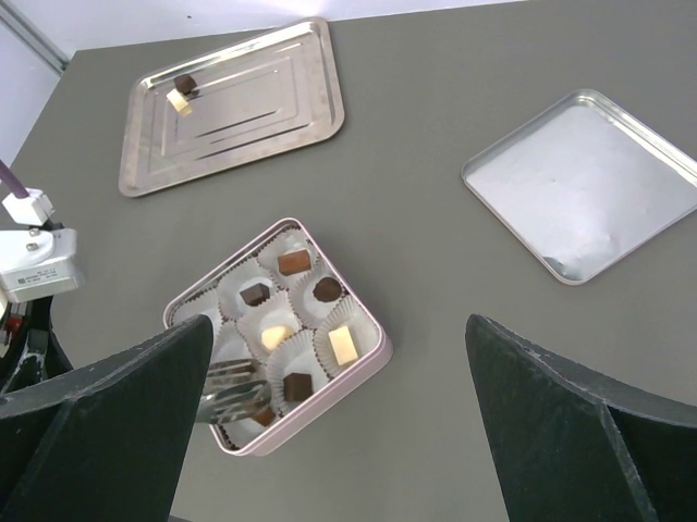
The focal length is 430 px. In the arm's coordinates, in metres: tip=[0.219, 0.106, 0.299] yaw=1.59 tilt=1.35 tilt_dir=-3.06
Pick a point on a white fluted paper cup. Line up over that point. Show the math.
White fluted paper cup: pixel (346, 314)
Going straight down, the gripper lands at: (419, 422)
Offset right in the image ≈ -0.065 m
Offset up in the image ≈ 0.104 m
Image right, in the arm's axes = (cos(yaw), sin(yaw)) = (cos(1.59), sin(1.59)) = (-0.019, 1.000)
Image up, in the arm's axes = (-sin(yaw), cos(yaw)) = (-1.000, -0.019)
Move = offset right × image right + offset up × image up = -0.065 × (-0.019, 1.000) + 0.104 × (-1.000, -0.019) = (-0.103, -0.067) m
New position = tip + move = (0.219, 0.106) + (-0.103, -0.067) = (0.116, 0.039) m
Length of the move = √((-0.103)² + (-0.067)²) = 0.123 m
Lined up to begin with (within 0.02 m)? 0.123 ≥ 0.02, so no
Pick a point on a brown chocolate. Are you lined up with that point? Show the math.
Brown chocolate: pixel (298, 390)
Going straight down, the gripper lands at: (419, 422)
Offset right in the image ≈ -0.113 m
Offset up in the image ≈ 0.029 m
Image right, in the arm's axes = (cos(yaw), sin(yaw)) = (cos(1.59), sin(1.59)) = (-0.019, 1.000)
Image up, in the arm's axes = (-sin(yaw), cos(yaw)) = (-1.000, -0.019)
Move = offset right × image right + offset up × image up = -0.113 × (-0.019, 1.000) + 0.029 × (-1.000, -0.019) = (-0.027, -0.114) m
New position = tip + move = (0.219, 0.106) + (-0.027, -0.114) = (0.192, -0.008) m
Length of the move = √((-0.027)² + (-0.114)²) = 0.117 m
Lined up (within 0.02 m)? 0.117 ≥ 0.02, so no
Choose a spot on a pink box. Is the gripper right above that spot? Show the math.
Pink box: pixel (366, 367)
Going straight down, the gripper lands at: (419, 422)
Offset right in the image ≈ -0.042 m
Offset up in the image ≈ 0.046 m
Image right, in the arm's axes = (cos(yaw), sin(yaw)) = (cos(1.59), sin(1.59)) = (-0.019, 1.000)
Image up, in the arm's axes = (-sin(yaw), cos(yaw)) = (-1.000, -0.019)
Move = offset right × image right + offset up × image up = -0.042 × (-0.019, 1.000) + 0.046 × (-1.000, -0.019) = (-0.045, -0.043) m
New position = tip + move = (0.219, 0.106) + (-0.045, -0.043) = (0.174, 0.063) m
Length of the move = √((-0.045)² + (-0.043)²) = 0.062 m
Lined up (within 0.02 m)? 0.062 ≥ 0.02, so no
